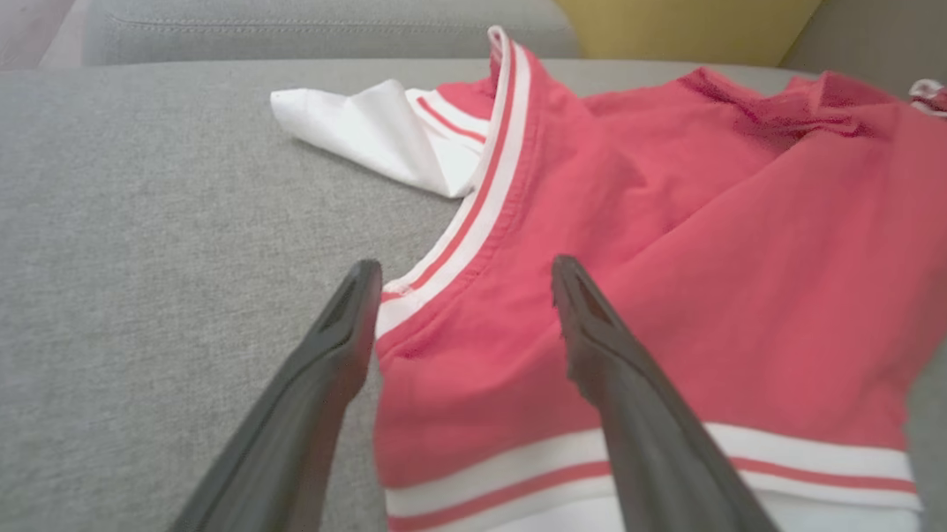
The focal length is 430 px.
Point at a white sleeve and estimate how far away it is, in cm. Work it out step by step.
Position in the image: (383, 127)
Edges: (364, 165), (392, 80)
Size in pixels = sqrt((392 - 364)^2 + (165 - 80)^2) = 89 px
True size: about 4.0 cm
Depth = focal length * true size / size in pixels = 430 * 4.0 / 89 = 19.3 cm
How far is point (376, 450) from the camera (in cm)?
11.1
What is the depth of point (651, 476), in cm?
6.2
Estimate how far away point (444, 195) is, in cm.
18.9
